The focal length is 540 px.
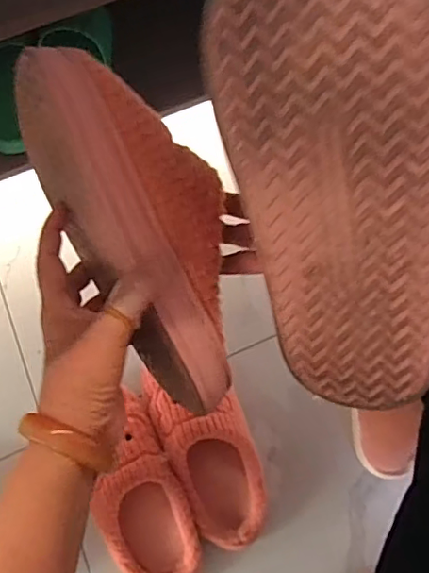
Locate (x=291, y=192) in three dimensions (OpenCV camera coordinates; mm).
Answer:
(40, -51, 285)

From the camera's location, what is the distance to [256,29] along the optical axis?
244 millimetres

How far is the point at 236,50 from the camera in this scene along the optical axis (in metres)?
0.25

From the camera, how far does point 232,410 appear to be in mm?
687

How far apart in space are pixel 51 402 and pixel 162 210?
5.16 inches

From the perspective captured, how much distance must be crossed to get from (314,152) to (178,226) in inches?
4.25

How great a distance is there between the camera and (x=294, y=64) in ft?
0.81

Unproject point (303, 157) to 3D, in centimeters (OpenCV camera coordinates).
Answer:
(4.4, -6.6, 27.1)

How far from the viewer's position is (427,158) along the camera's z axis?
0.834 feet

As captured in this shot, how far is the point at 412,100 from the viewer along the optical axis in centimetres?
24.1

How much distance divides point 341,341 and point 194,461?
0.40 metres

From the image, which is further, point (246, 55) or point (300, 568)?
point (300, 568)

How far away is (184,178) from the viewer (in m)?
0.35

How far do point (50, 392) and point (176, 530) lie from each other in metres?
0.41

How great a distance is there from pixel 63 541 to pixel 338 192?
22.6 centimetres

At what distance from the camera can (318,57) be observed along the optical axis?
241 mm

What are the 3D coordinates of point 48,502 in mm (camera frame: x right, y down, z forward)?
(-85, 108, 283)

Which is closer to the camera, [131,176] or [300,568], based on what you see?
[131,176]

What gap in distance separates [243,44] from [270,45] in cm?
1.3

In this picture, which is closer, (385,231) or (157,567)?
(385,231)

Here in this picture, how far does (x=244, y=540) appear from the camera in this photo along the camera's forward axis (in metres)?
0.67

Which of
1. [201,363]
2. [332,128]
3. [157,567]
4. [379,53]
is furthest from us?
[157,567]

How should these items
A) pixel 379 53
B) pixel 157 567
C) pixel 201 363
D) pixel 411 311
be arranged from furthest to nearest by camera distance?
pixel 157 567
pixel 201 363
pixel 411 311
pixel 379 53
